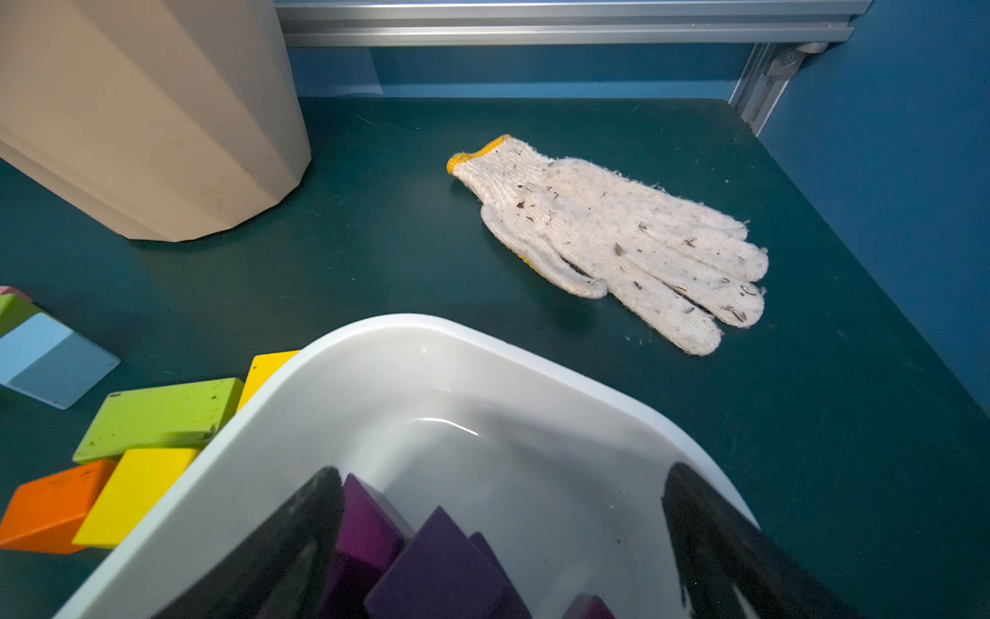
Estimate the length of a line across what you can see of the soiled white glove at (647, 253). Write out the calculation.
True size ≈ 23.9 cm
Endpoints: (455, 155), (762, 312)
Size in pixels = √((762 − 455)² + (312 − 155)²) = 345 px
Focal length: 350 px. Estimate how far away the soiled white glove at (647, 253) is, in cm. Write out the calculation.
Distance = focal length × true size ÷ size in pixels = 350 × 23.9 ÷ 345 = 24.2 cm
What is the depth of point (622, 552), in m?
0.14
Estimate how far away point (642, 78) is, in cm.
37.7
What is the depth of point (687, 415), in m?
0.18
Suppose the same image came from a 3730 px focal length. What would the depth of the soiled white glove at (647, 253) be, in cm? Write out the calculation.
Distance = focal length × true size ÷ size in pixels = 3730 × 23.9 ÷ 345 = 258.4 cm
